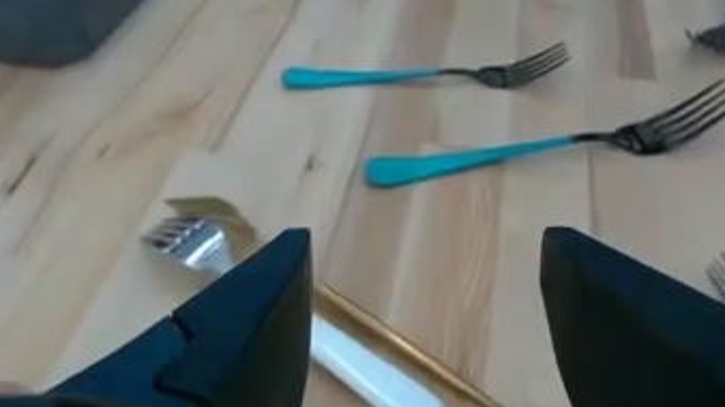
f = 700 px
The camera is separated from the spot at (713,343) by 69 millimetres.
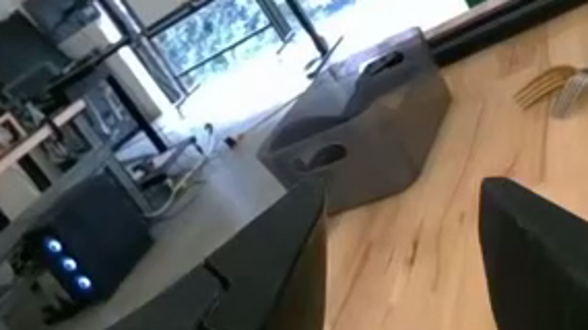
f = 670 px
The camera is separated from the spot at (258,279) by 73 millimetres.
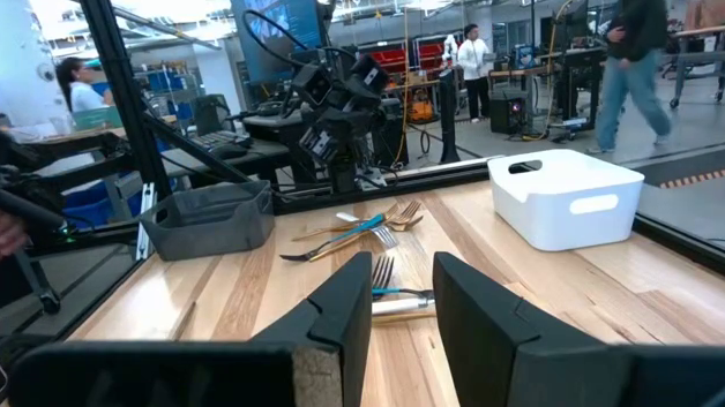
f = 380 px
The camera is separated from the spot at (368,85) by 593 millimetres.
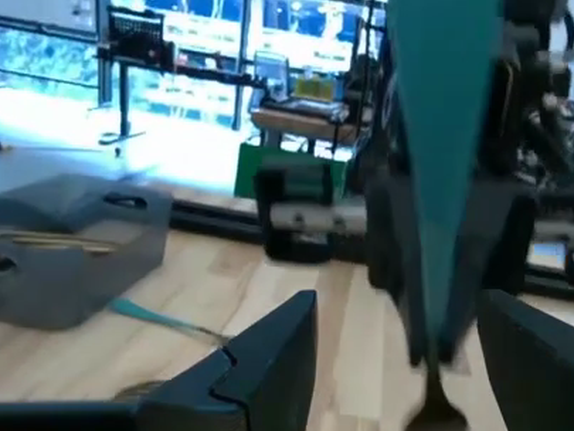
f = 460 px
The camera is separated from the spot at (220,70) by 3896 millimetres.
